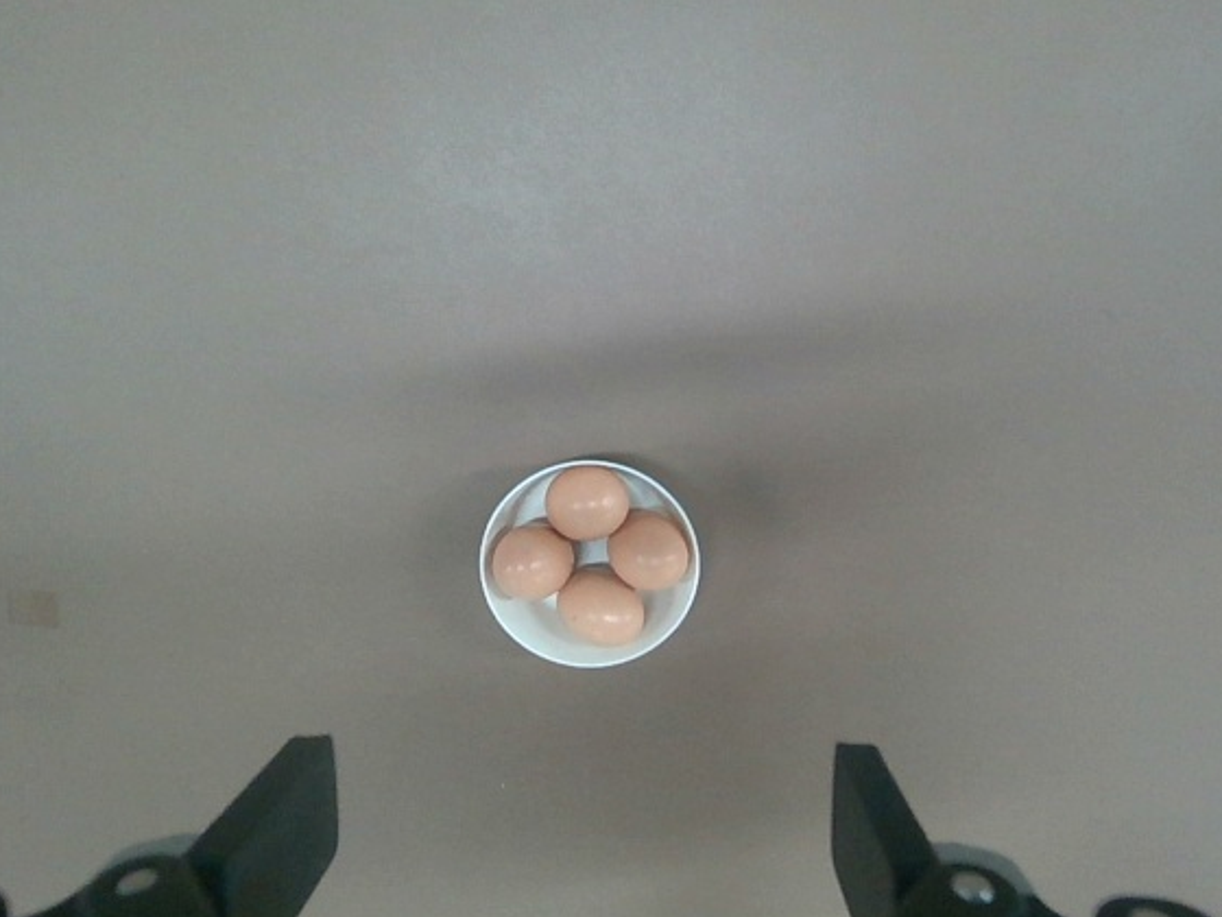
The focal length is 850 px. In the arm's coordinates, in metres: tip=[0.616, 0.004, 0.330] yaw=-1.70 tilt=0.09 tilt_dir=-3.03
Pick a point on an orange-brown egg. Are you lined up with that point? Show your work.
Orange-brown egg: pixel (588, 498)
Spot straight below the gripper: (612, 441)
Gap right in the picture: about -0.013 m
Gap up in the picture: about -0.023 m
Picture right, in the arm's axes = (cos(yaw), sin(yaw)) = (cos(-1.70), sin(-1.70)) = (-0.129, -0.992)
Picture up, in the arm's axes = (-sin(yaw), cos(yaw)) = (0.992, -0.129)
Move = gap right * picture right + gap up * picture up = -0.013 * (-0.129, -0.992) + (-0.023) * (0.992, -0.129) = (-0.021, 0.016) m
Goal = tip + move = (0.616, 0.004) + (-0.021, 0.016) = (0.595, 0.020) m
Distance to move = sqrt((-0.021)^2 + 0.016^2) = 0.026 m
Lined up (within 0.02 m)? 0.026 >= 0.02, so no
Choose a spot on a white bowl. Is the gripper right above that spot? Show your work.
White bowl: pixel (535, 623)
Spot straight below the gripper: (612, 441)
Gap right in the picture: about -0.045 m
Gap up in the picture: about -0.098 m
Picture right, in the arm's axes = (cos(yaw), sin(yaw)) = (cos(-1.70), sin(-1.70)) = (-0.129, -0.992)
Picture up, in the arm's axes = (-sin(yaw), cos(yaw)) = (0.992, -0.129)
Move = gap right * picture right + gap up * picture up = -0.045 * (-0.129, -0.992) + (-0.098) * (0.992, -0.129) = (-0.091, 0.057) m
Goal = tip + move = (0.616, 0.004) + (-0.091, 0.057) = (0.525, 0.061) m
Distance to move = sqrt((-0.091)^2 + 0.057^2) = 0.107 m
Lined up (within 0.02 m)? 0.107 >= 0.02, so no
